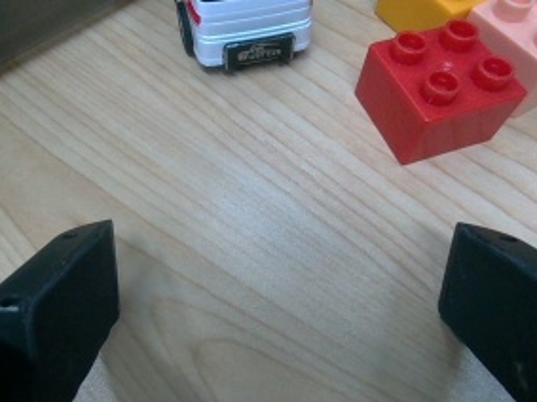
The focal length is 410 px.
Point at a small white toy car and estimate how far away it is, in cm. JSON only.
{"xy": [240, 33], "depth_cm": 12.7}
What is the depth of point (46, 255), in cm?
7.3
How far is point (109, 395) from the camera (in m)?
0.092
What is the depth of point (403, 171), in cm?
12.0
